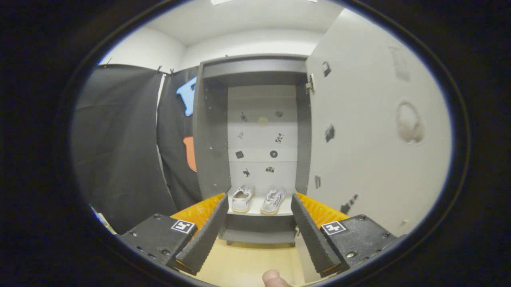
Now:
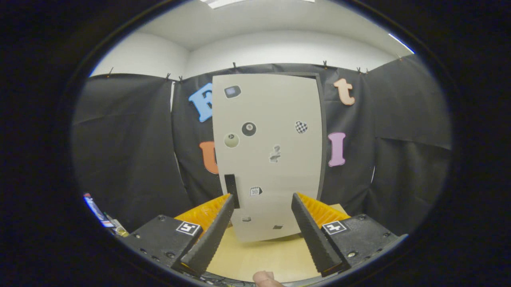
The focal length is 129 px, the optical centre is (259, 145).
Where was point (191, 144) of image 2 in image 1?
[174, 139]
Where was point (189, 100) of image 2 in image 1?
[177, 92]
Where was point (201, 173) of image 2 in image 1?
[183, 171]
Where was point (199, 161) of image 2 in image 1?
[182, 157]
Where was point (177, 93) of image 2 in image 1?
[166, 85]
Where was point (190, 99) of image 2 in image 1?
[178, 91]
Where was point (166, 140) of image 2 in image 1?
[150, 133]
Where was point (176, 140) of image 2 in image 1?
[160, 134]
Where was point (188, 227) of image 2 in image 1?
on the gripper
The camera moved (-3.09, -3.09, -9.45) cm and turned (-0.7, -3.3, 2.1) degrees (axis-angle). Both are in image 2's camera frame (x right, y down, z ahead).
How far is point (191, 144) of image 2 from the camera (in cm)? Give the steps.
In image 1: (174, 139)
Lens distortion: too large to triangulate
Estimated depth: about 92.4 cm
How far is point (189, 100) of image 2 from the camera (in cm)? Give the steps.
In image 1: (177, 92)
Lens distortion: too large to triangulate
Estimated depth: about 90.6 cm
